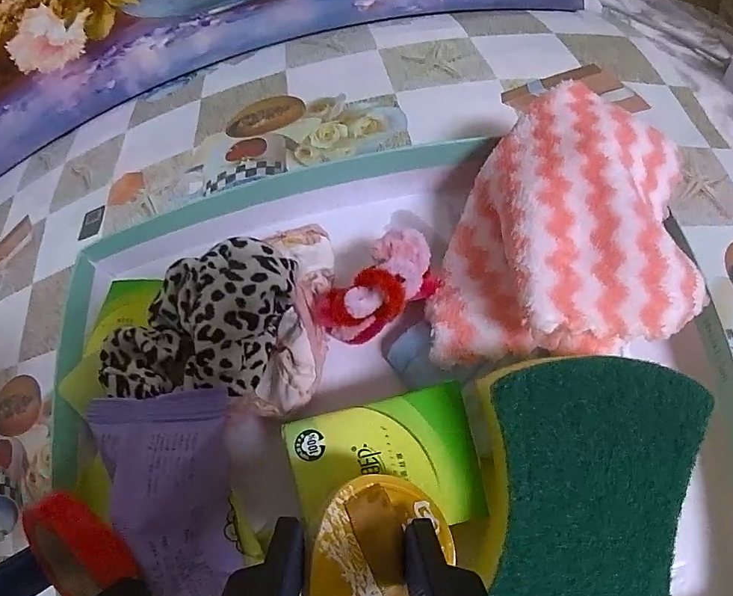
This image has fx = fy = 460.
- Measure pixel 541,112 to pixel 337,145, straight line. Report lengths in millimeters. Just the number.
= 121
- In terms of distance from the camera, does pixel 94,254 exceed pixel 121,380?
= yep
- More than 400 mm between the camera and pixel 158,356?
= nope
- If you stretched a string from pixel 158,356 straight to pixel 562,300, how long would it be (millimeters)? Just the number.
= 142
